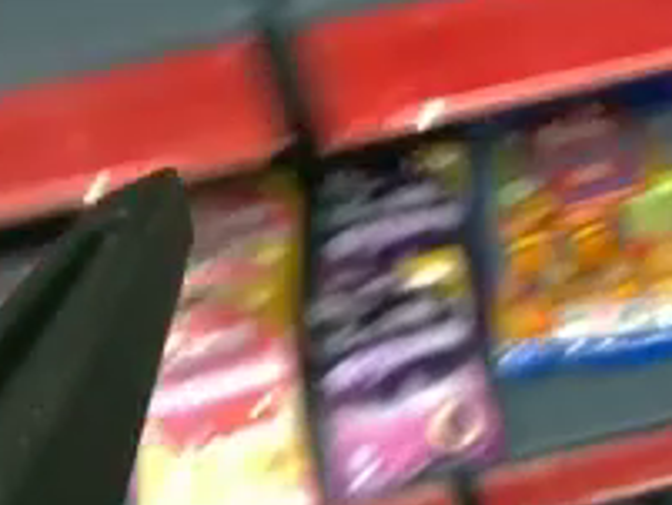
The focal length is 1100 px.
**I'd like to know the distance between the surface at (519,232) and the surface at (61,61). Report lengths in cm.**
42 cm.

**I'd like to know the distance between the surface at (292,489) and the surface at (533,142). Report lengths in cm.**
29 cm.

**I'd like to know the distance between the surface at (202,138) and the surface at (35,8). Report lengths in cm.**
8 cm.

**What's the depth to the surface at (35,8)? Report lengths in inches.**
16 in.

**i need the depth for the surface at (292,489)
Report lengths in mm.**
724 mm.

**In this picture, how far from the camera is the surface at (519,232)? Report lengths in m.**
0.74 m.

